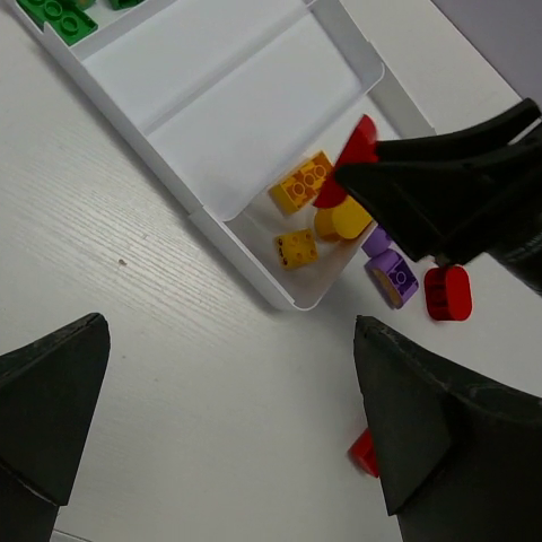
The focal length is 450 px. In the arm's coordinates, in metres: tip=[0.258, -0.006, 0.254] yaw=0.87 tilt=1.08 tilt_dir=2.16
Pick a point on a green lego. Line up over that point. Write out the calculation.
Green lego: at (67, 19)
Going straight down, the gripper lands at: (105, 328)
Error right in the picture ≈ -0.044 m
Error up in the picture ≈ 0.252 m
Picture right, in the arm's axes = (cos(yaw), sin(yaw)) = (cos(0.87), sin(0.87)) = (0.645, 0.764)
Picture up, in the arm's axes = (-sin(yaw), cos(yaw)) = (-0.764, 0.645)
Move = error right × picture right + error up × picture up = -0.044 × (0.645, 0.764) + 0.252 × (-0.764, 0.645) = (-0.221, 0.129) m
Target = tip + move = (0.258, -0.006) + (-0.221, 0.129) = (0.037, 0.123) m
Length of the move = √((-0.221)² + 0.129²) = 0.256 m
Already lined up (within 0.02 m)? 0.256 ≥ 0.02, so no
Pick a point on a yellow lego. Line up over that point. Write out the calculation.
Yellow lego: at (300, 186)
Going straight down, the gripper lands at: (105, 328)
Error right in the picture ≈ 0.173 m
Error up in the picture ≈ 0.137 m
Picture right, in the arm's axes = (cos(yaw), sin(yaw)) = (cos(0.87), sin(0.87)) = (0.645, 0.764)
Picture up, in the arm's axes = (-sin(yaw), cos(yaw)) = (-0.764, 0.645)
Move = error right × picture right + error up × picture up = 0.173 × (0.645, 0.764) + 0.137 × (-0.764, 0.645) = (0.007, 0.221) m
Target = tip + move = (0.258, -0.006) + (0.007, 0.221) = (0.265, 0.215) m
Length of the move = √(0.007² + 0.221²) = 0.221 m
Already lined up (within 0.02 m)? 0.221 ≥ 0.02, so no
